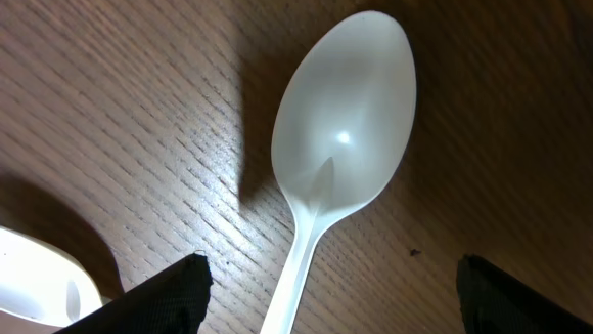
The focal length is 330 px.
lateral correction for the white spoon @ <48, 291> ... left
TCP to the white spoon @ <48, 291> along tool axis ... 13 millimeters
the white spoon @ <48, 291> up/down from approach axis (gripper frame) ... down: 23 millimeters
